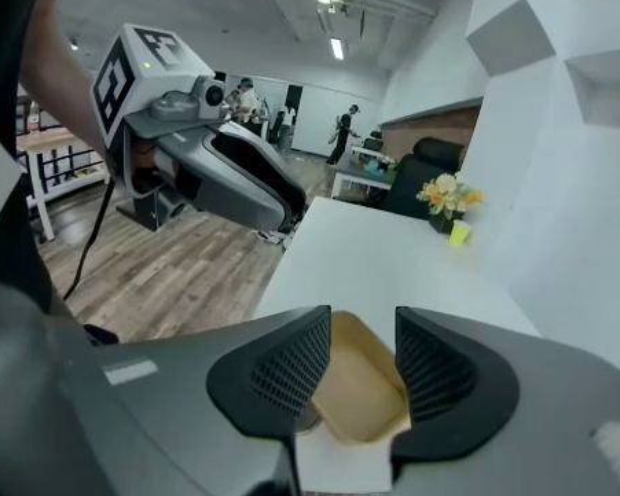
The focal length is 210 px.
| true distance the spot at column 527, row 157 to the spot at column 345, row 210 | 25.4 in. |
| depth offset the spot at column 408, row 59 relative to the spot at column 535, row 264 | 72.5 in. |
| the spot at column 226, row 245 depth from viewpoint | 68.6 in. |
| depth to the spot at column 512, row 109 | 15.3 in. |
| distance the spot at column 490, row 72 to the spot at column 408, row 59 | 115.3 in. |
